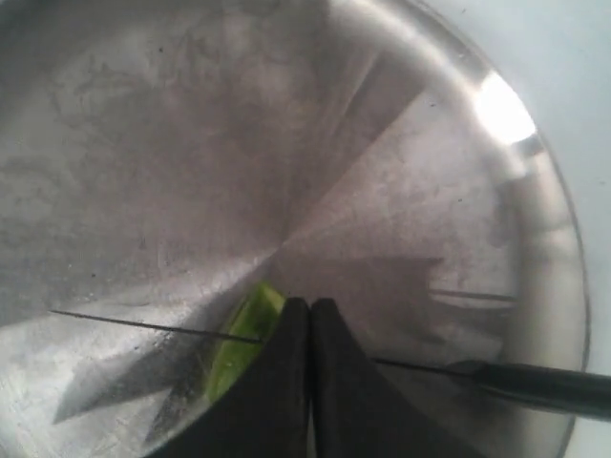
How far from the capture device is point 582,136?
9.37 inches

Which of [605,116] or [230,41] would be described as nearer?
[230,41]

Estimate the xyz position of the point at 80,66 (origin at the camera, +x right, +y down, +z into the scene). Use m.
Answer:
(-0.083, -0.053, 0.176)

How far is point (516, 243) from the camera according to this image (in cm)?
21.0

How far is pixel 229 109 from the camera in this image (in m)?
0.190

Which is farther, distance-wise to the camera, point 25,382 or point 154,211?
point 154,211

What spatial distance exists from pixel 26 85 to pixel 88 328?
88 mm

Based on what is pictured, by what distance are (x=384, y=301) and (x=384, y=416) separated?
11.8cm

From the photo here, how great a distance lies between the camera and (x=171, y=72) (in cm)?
18.7

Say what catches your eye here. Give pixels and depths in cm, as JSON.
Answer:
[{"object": "knife", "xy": [544, 384], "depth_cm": 16.1}, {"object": "chilli", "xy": [232, 361], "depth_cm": 16.0}]

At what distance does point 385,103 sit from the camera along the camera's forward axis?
212 mm

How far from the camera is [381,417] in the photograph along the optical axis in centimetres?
6.9

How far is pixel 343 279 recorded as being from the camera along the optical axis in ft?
0.602

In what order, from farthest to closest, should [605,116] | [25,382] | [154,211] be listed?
1. [605,116]
2. [154,211]
3. [25,382]

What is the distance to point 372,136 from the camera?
0.206 m

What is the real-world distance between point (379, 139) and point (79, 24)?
12.6 cm

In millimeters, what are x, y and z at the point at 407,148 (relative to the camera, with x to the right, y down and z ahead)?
(46, -26, 209)

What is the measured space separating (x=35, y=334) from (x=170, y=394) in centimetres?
4.6
